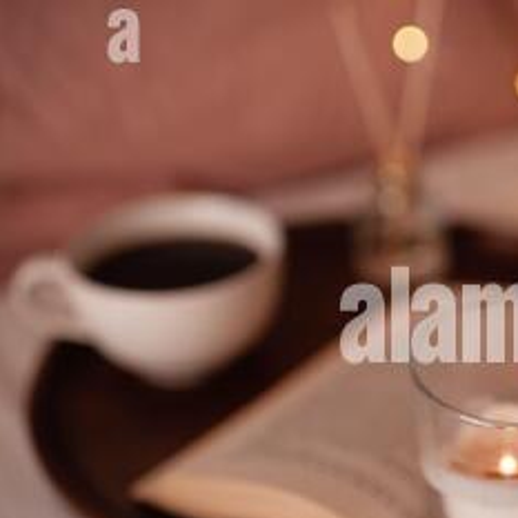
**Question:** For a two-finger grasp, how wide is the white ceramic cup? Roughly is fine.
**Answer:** 104 millimeters.

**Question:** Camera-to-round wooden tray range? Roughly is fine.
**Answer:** 606 millimeters.

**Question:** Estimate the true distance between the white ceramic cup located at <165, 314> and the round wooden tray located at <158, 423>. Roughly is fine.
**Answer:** 48 millimeters.

